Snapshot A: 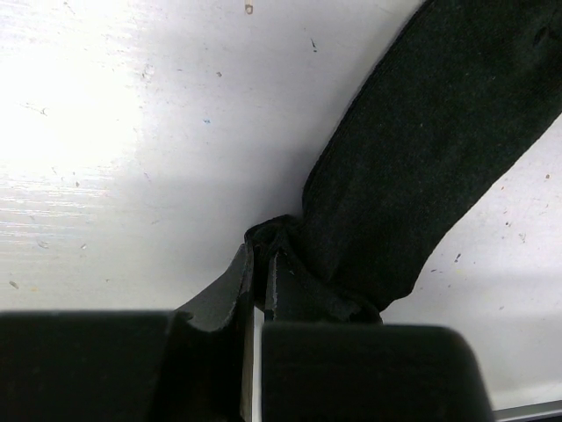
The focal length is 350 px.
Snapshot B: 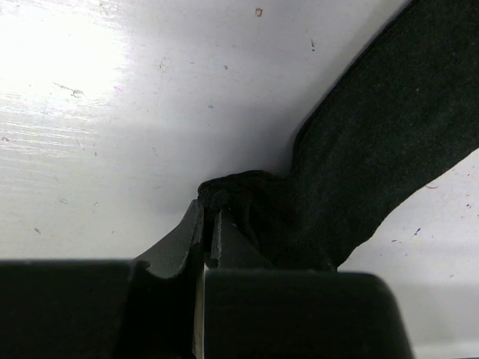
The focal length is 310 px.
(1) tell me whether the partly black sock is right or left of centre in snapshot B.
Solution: Right
